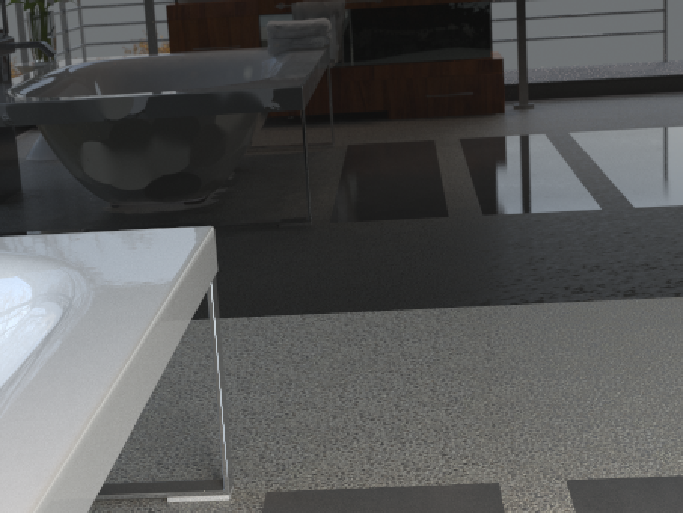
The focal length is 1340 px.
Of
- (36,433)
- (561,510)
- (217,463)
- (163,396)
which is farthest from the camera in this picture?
(163,396)

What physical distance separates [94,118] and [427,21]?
92 centimetres

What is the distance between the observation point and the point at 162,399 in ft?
10.0

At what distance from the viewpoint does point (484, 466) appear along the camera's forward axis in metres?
2.55

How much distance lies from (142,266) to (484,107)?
1602mm

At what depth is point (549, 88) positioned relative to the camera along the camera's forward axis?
3507 millimetres

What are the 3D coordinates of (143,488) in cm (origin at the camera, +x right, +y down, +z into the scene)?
(-37, 43, 250)

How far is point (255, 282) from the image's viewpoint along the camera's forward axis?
3662mm

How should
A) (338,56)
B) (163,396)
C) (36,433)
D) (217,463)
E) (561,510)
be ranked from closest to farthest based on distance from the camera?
(36,433) → (561,510) → (217,463) → (163,396) → (338,56)

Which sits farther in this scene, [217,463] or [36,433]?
[217,463]

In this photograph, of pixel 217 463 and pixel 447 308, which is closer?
pixel 217 463

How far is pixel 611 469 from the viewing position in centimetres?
250

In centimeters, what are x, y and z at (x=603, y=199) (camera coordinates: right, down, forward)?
(70, -15, 357)

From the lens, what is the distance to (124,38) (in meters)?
3.52

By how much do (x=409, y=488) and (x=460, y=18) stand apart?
4.79 ft

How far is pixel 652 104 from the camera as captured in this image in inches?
138

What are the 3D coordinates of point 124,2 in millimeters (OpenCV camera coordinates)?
(-568, -664, 3499)

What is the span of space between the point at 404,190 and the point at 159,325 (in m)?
1.80

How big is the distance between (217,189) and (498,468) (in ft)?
4.49

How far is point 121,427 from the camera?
1586 millimetres

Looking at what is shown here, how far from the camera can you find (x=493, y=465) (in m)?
2.56

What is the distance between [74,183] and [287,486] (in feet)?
4.63
